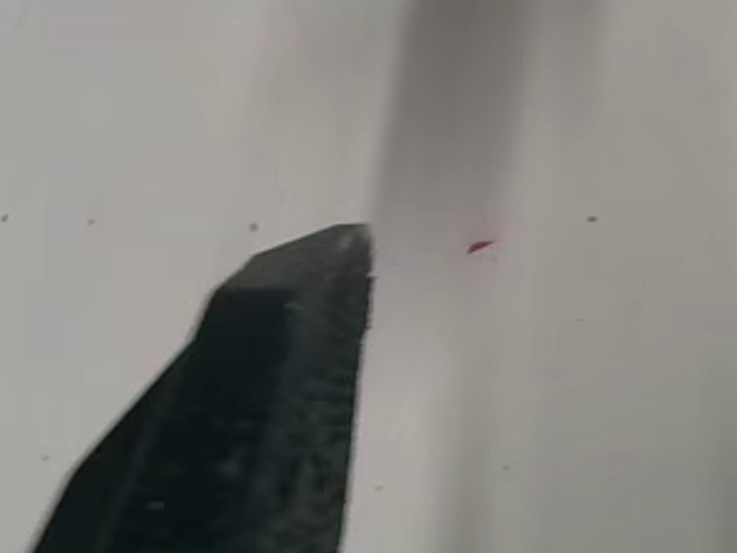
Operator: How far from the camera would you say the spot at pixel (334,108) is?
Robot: ~0.322 meters.
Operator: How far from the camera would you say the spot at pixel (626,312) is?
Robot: ~0.245 meters.
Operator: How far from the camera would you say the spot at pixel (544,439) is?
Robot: ~0.237 meters.
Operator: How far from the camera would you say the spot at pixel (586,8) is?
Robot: ~0.304 meters.
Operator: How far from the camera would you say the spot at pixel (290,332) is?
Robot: ~0.080 meters.
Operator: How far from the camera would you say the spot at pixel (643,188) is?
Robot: ~0.262 meters.
